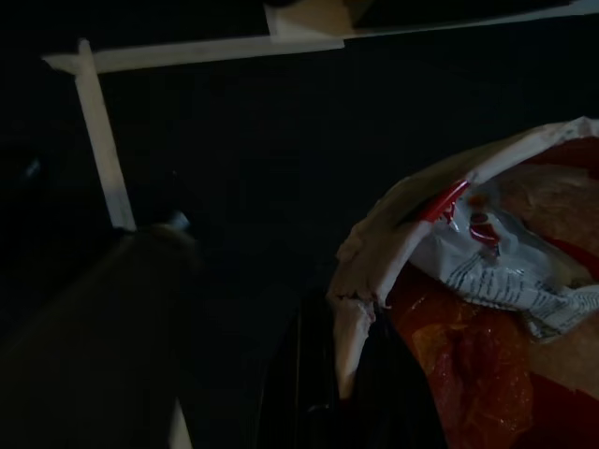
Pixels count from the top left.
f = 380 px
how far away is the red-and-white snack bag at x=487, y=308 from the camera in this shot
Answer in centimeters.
Depth: 13.5 cm.
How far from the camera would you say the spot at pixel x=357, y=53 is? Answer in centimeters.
That's 71.1 cm.
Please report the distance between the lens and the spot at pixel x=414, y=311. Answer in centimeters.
About 12.1 cm from the camera.
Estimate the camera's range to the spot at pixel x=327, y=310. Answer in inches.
Roughly 3.1 in from the viewpoint.
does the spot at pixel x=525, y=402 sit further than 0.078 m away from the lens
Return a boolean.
True
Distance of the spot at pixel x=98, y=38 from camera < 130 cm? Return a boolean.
True
